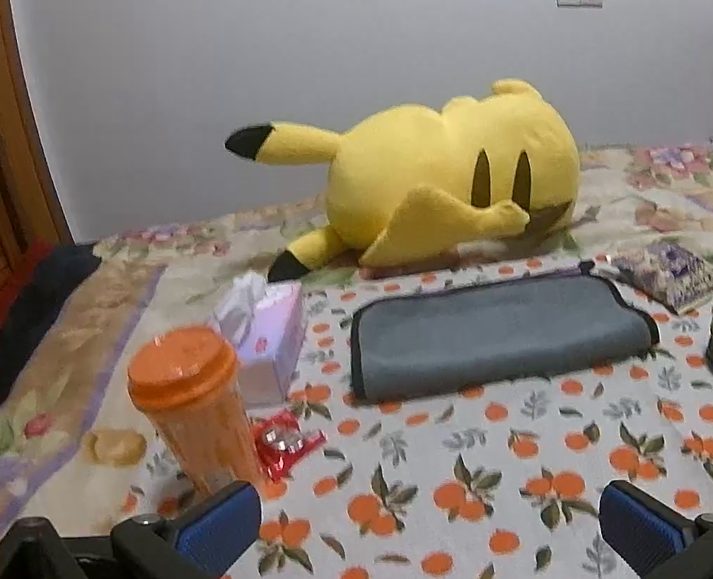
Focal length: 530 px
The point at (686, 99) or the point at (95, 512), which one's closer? The point at (95, 512)
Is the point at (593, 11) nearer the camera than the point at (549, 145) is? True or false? False
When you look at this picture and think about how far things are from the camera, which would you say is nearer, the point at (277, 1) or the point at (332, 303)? The point at (332, 303)
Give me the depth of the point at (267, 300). 58.0 centimeters
